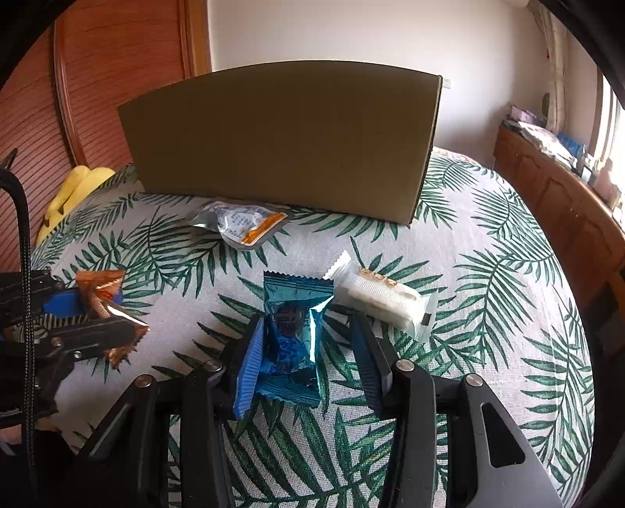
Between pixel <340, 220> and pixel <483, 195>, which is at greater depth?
pixel <483, 195>
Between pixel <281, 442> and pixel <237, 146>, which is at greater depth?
pixel <237, 146>
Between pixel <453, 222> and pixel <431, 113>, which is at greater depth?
pixel <453, 222>
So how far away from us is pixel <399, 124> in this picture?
0.130 meters
